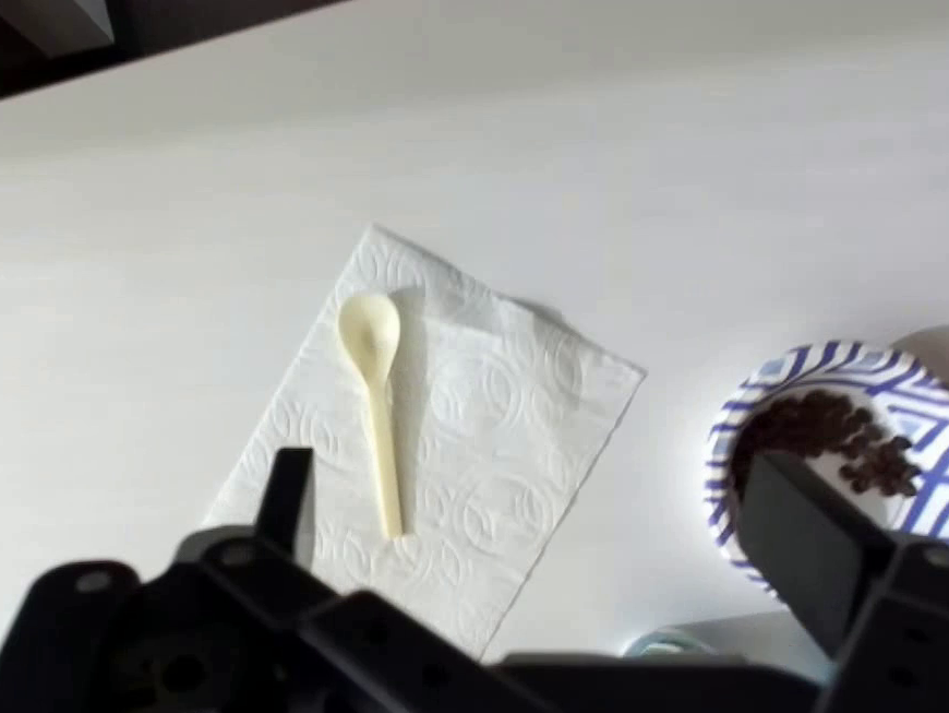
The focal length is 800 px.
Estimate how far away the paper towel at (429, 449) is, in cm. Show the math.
Actual span ≈ 17.9 cm
Endpoints: (288, 371), (558, 520)
Span in pixels = √((558 - 288)² + (520 - 371)²) = 308 px
Distance from the camera = focal length × actual span / span in pixels = 800 × 17.9 / 308 = 46.5 cm
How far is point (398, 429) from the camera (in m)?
0.465
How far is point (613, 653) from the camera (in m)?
0.469
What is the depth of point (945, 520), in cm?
43.0
